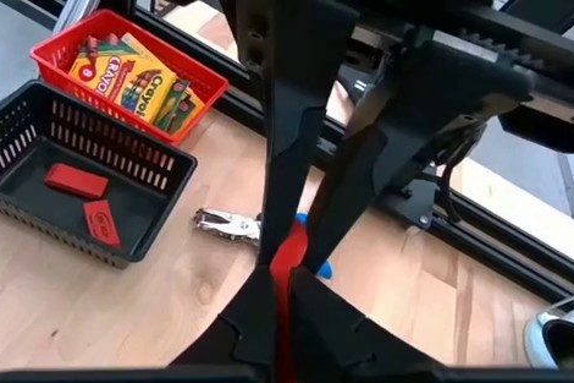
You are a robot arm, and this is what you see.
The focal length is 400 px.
<question>Would the horizontal pixel coordinate of the centre be larger than that of the black tray at x=43, y=130?</question>
<answer>Yes</answer>
<question>If every pixel's y were replaced by height minus y, which side would the black tray at x=43, y=130 land on, right or left?</question>
<answer>Left</answer>
